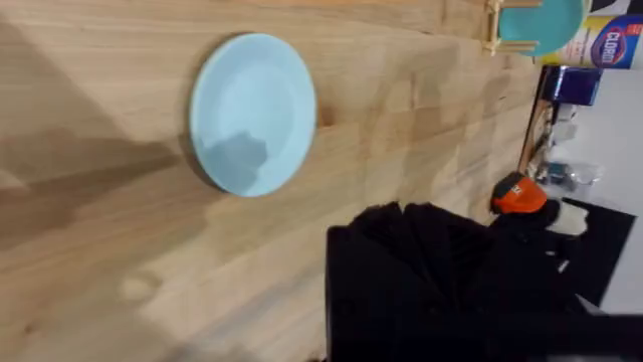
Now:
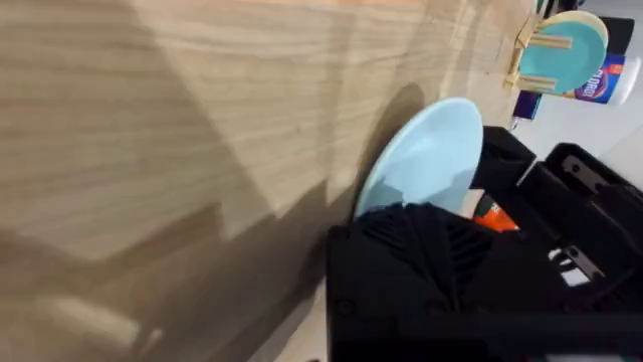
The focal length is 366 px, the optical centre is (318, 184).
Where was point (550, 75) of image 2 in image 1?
[530, 38]
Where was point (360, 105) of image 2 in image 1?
[169, 24]
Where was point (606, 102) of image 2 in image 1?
[629, 67]
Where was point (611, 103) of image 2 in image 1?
[634, 68]
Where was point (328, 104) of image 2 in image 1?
[119, 15]
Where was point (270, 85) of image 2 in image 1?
out of view
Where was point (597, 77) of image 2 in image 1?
[614, 41]
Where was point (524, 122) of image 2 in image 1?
[583, 110]
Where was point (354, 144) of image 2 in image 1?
[174, 57]
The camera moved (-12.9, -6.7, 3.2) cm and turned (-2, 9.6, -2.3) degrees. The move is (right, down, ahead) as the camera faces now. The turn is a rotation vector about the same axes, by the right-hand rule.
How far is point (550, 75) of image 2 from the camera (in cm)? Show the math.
In image 1: (530, 38)
Lens distortion: small
Corrected for the turn = (530, 38) rotated by (2, -9.6, 2.3) degrees = (462, 42)
Parallax in x = 462 − 550 = -88 px
Pixels from centre = 462 − 318 = 144 px
Depth = (focal length × move right − pixels from centre × move ahead) ÷ parallax = (366 × (-12.9) − 144 × 3.2) ÷ (-88) = (-4721.4 − 460.8) ÷ (-88) = -5182.2 ÷ (-88) = 58.9 cm
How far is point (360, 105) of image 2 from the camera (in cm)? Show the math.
In image 1: (169, 24)
Lens distortion: small
Corrected for the turn = (169, 24) rotated by (2, -9.6, 2.3) degrees = (96, -14)
Parallax in x = 96 − 360 = -264 px
Pixels from centre = 96 − 318 = -222 px
Depth = (focal length × move right − pixels from centre × move ahead) ÷ parallax = (366 × (-12.9) − (-222) × 3.2) ÷ (-264) = (-4721.4 − (-710.4)) ÷ (-264) = -4011 ÷ (-264) = 15.2 cm
